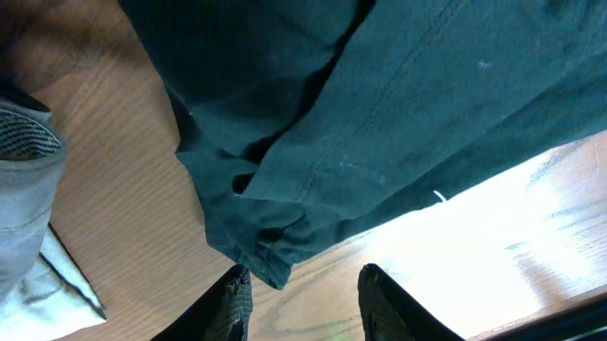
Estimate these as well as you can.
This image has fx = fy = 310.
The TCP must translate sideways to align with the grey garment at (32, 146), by 84 millimetres to the left.
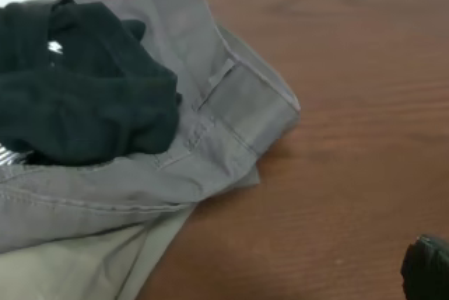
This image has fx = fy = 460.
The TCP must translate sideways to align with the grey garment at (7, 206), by 98 millimetres to the left.
